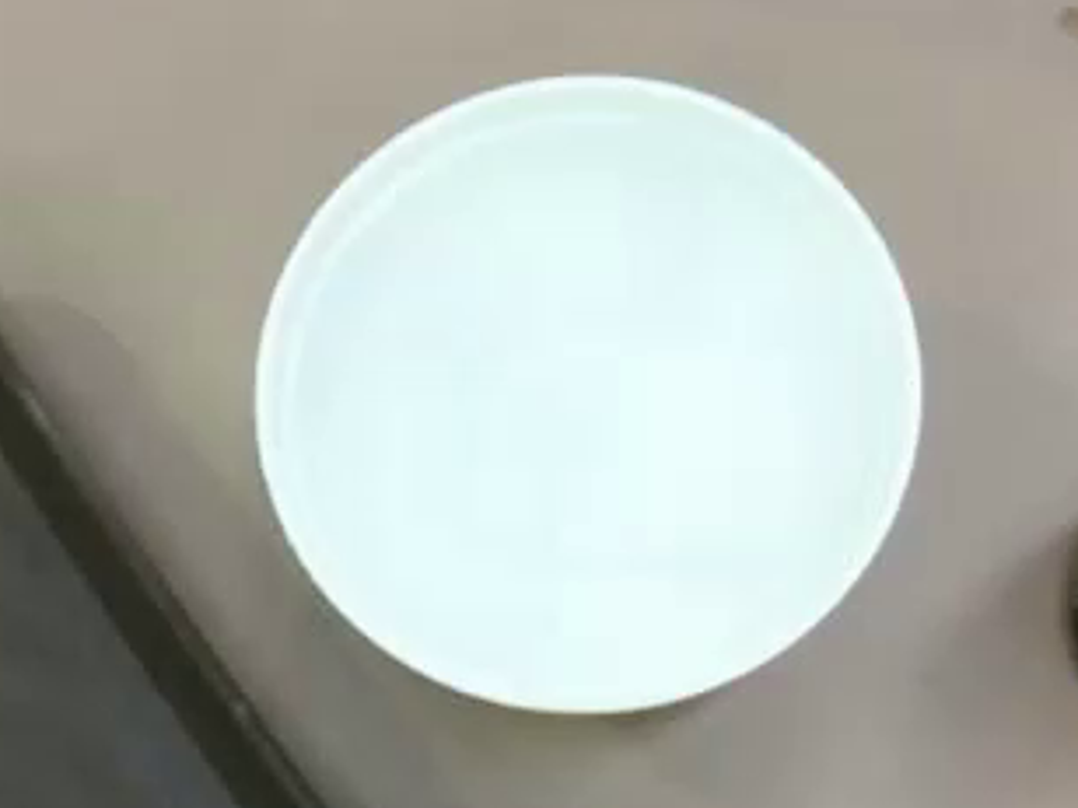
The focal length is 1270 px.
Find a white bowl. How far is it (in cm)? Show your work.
Pixel: (593, 383)
Endpoints: (257, 395), (918, 395)
Size in pixels = 918 - 257 = 661 px
Physical size ≈ 10.9 cm
Depth = focal length · physical size / size in pixels = 1270 · 10.9 / 661 = 20.9 cm
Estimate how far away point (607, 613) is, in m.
0.198
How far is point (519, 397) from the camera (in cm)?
21.0
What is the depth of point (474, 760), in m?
0.241
